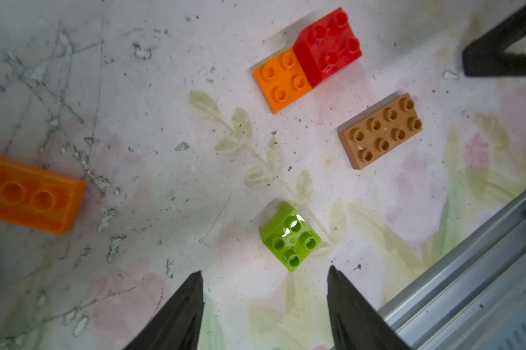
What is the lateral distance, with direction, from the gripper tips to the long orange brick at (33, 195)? Looks like 139 mm left.
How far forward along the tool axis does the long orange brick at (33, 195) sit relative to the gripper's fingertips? Roughly 37 mm.
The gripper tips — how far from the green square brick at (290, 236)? 46 mm away.
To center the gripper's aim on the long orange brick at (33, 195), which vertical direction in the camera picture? Shift up, then it points at the long orange brick at (33, 195).
